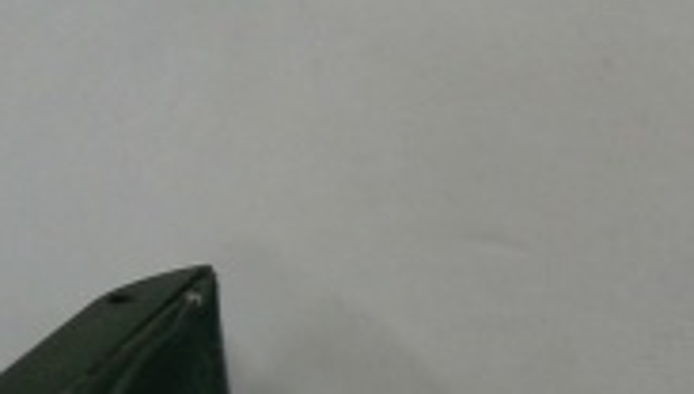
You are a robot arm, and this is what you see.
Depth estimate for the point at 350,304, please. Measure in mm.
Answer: 115
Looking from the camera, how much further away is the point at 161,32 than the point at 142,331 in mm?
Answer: 59
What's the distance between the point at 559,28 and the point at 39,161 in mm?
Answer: 80
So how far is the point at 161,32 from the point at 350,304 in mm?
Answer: 55
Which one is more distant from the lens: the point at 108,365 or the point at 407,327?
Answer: point at 407,327
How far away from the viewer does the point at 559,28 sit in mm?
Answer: 125
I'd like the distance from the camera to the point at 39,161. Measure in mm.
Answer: 134
